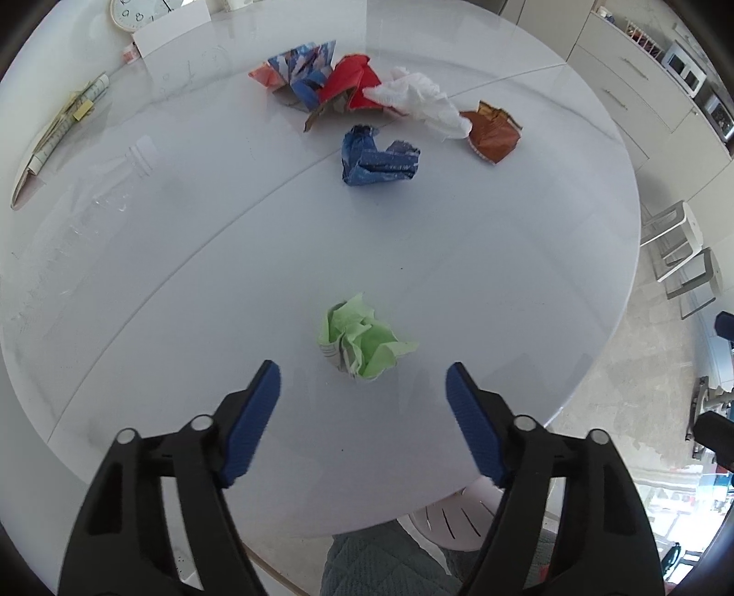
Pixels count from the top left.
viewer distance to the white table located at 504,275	156 mm
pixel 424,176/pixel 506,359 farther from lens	pixel 424,176
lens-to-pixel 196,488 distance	46 mm
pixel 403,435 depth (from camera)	131 mm
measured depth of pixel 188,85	224 mm
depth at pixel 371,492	122 mm
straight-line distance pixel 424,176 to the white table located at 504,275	84 mm
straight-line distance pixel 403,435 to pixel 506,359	71 mm
